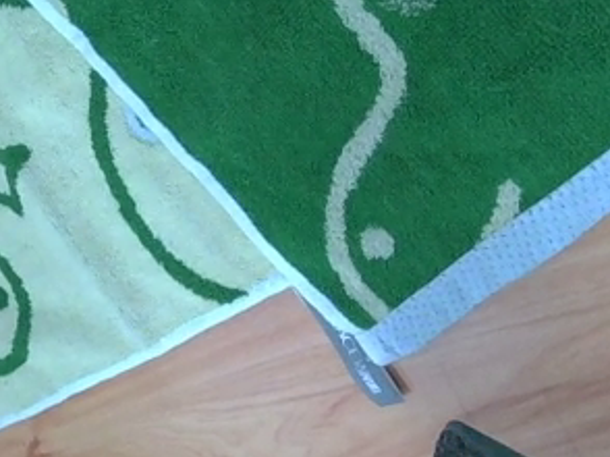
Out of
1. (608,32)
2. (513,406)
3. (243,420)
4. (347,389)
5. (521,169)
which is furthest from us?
(243,420)

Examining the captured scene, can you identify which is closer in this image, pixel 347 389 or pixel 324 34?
pixel 324 34

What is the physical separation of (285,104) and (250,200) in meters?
0.037

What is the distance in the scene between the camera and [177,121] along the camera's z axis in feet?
0.898

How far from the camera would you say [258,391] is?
0.316m

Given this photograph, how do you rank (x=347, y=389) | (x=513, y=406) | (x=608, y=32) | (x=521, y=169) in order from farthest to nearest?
1. (x=347, y=389)
2. (x=513, y=406)
3. (x=521, y=169)
4. (x=608, y=32)

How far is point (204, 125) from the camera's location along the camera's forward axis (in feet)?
0.883

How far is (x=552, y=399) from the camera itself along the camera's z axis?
0.274 metres

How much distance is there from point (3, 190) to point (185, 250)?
0.084 metres

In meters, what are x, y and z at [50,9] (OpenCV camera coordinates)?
(-0.086, -0.074, 0.274)

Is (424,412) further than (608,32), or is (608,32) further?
(424,412)

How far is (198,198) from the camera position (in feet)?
0.945

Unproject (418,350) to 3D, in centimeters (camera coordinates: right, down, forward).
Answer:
(3.9, 4.3, 28.4)

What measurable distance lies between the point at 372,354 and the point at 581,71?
0.370 ft

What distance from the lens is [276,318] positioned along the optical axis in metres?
0.300

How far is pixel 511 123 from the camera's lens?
0.236 meters

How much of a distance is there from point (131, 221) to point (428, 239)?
112mm

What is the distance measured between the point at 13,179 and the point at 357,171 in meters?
0.141

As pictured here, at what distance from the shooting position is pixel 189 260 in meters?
0.299

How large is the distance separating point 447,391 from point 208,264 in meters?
0.097

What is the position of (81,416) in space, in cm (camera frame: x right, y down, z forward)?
(-10.3, 8.7, 35.9)

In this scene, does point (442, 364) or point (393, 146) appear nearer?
point (393, 146)

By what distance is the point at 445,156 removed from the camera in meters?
0.248
